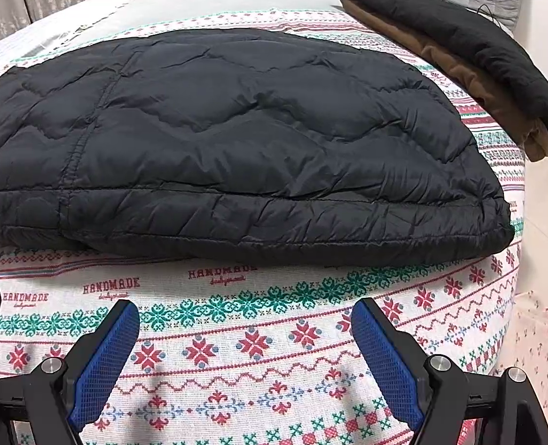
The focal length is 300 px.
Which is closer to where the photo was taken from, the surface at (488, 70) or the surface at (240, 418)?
the surface at (240, 418)
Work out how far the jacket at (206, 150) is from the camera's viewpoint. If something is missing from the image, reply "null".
162 millimeters
